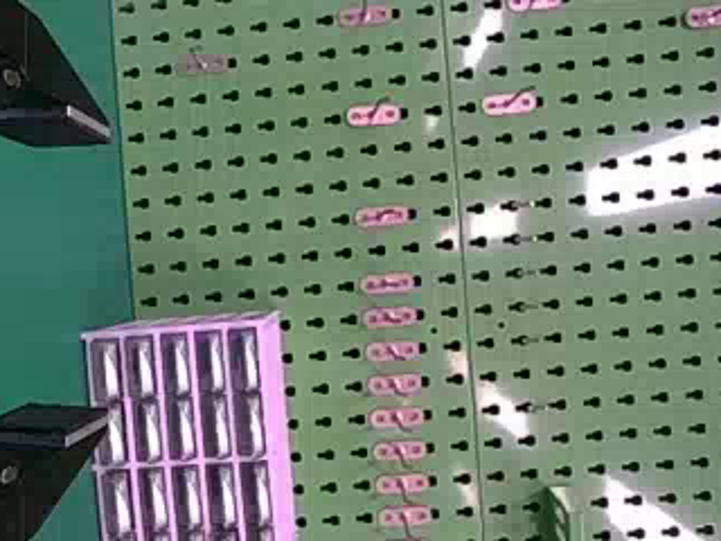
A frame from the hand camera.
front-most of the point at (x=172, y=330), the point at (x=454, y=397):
The point at (x=172, y=330).
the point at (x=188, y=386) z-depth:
0.558 metres.
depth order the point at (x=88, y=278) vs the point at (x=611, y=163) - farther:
The point at (x=611, y=163).
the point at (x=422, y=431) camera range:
0.728 metres.
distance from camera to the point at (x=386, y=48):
0.732 metres.
